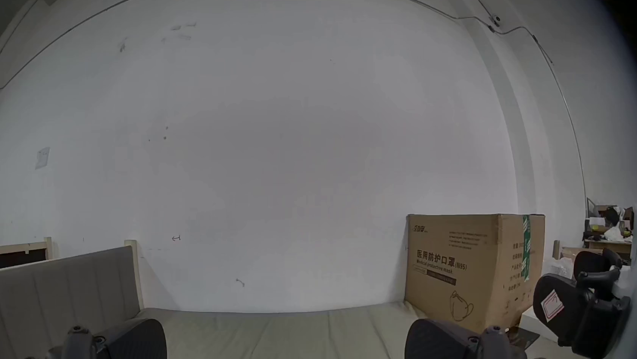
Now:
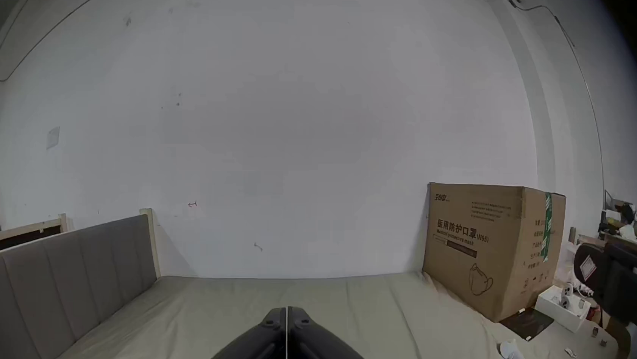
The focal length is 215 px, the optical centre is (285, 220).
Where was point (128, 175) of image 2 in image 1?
[114, 205]
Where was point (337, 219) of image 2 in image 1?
[317, 254]
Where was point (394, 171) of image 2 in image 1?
[372, 205]
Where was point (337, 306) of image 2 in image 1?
[318, 340]
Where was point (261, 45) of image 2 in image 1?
[246, 83]
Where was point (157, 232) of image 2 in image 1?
[141, 263]
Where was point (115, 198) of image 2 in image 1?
[100, 227]
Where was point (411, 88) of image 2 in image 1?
[389, 123]
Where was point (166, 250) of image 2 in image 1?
[150, 282]
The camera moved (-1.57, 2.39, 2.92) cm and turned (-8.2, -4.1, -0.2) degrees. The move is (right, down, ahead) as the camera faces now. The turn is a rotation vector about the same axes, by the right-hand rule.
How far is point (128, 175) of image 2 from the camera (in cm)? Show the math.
In image 1: (114, 205)
Lens distortion: too large to triangulate
Depth ~ 101.5 cm
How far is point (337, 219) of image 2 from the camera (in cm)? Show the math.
In image 1: (317, 254)
Lens distortion: small
Corrected for the turn = (317, 254) rotated by (8.2, 4.1, 0.2) degrees = (332, 223)
Disparity in x = 332 - 337 = -5 px, too small to triangulate
Depth ~ 103.1 cm
